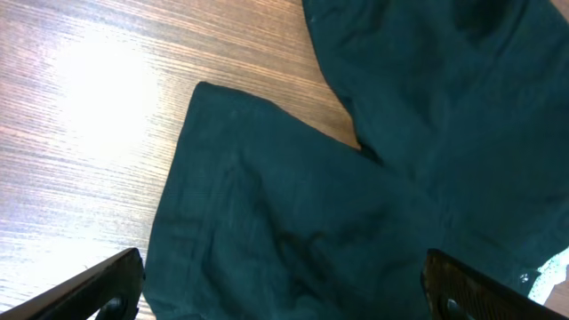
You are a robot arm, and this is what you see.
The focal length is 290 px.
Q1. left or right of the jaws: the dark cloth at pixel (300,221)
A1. right

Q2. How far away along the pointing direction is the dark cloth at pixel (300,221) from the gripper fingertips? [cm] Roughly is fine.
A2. 18 cm

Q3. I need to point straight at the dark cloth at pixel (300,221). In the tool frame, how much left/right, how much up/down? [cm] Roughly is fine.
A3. right: 2 cm and down: 12 cm

